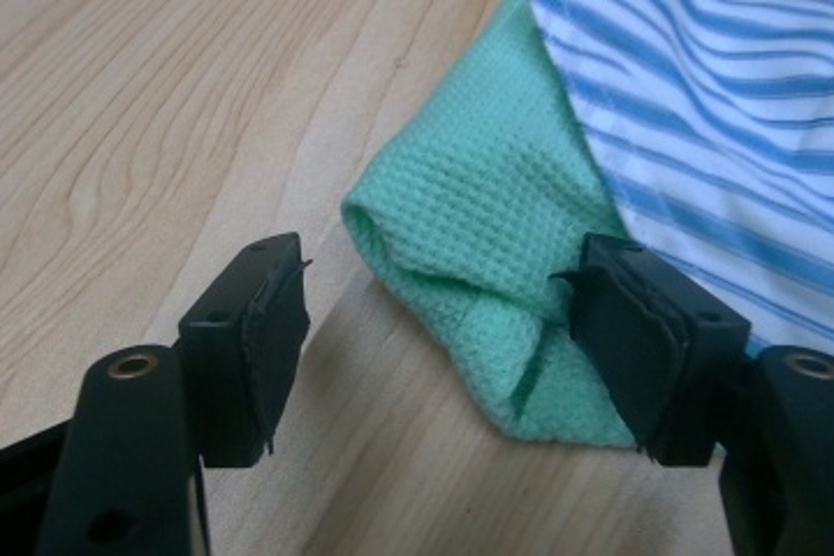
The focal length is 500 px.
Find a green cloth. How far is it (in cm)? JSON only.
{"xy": [478, 200], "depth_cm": 8.5}
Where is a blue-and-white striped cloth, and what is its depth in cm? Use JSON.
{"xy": [735, 93], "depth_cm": 12.7}
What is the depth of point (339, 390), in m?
0.108
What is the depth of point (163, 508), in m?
0.049
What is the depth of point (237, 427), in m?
0.070
